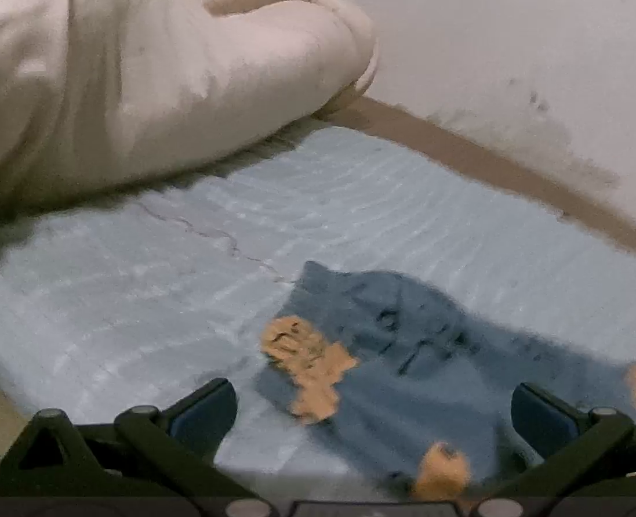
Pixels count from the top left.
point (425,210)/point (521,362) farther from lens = point (425,210)
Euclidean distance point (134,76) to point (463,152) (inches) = 38.4
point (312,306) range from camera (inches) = 7.2
